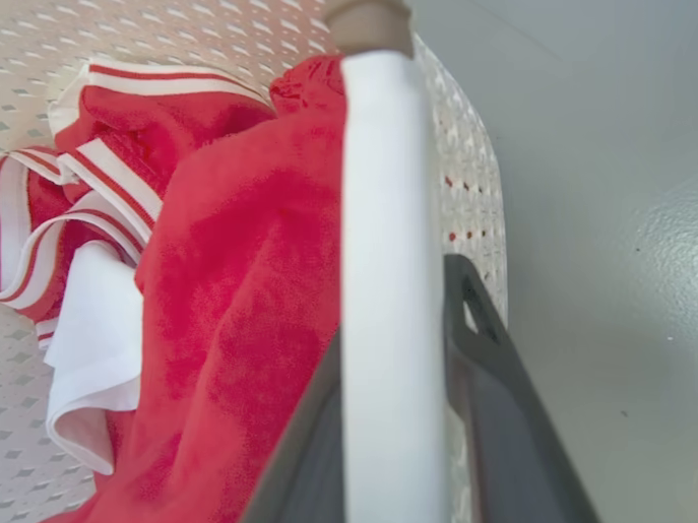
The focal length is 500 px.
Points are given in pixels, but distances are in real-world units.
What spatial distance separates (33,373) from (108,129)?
5.33 inches

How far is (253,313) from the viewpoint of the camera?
0.131 meters

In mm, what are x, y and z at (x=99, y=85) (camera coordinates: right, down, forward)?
(-103, -73, 210)

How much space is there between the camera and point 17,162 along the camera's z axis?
24.9 centimetres

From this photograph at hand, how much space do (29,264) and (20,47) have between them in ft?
0.325

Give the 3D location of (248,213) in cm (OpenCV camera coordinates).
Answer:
(-2.6, -1.3, 13.6)

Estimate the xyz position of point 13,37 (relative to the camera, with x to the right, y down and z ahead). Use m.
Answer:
(-0.129, -0.087, 0.196)

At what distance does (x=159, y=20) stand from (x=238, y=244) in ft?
0.337

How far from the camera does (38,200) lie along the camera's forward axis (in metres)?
0.254

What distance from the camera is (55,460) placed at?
0.253 m

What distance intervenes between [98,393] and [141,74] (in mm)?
129

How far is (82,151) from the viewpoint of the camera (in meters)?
0.217

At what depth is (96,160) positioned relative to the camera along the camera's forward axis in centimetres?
21.6

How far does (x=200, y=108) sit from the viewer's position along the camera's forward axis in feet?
0.658

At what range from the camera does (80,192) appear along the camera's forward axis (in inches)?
9.14

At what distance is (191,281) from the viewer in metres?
0.146
